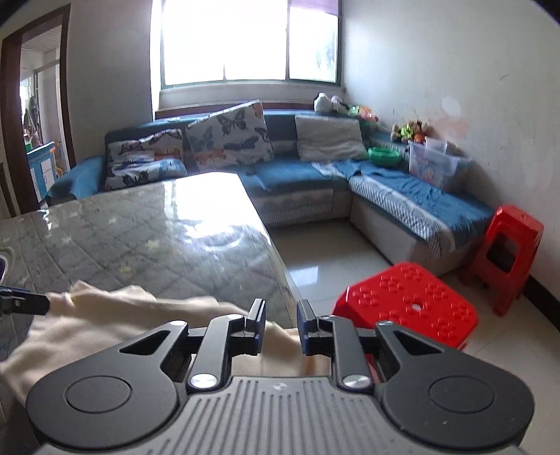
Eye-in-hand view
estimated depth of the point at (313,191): 160 cm
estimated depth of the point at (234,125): 179 cm
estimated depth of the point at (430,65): 142 cm
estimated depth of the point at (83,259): 31 cm
